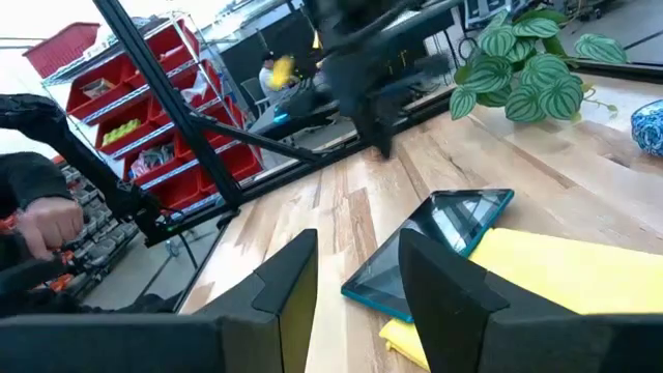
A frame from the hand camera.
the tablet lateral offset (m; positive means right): 0.136
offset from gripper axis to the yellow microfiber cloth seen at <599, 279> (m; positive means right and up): (0.190, -0.095)
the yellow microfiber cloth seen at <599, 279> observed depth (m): 0.249
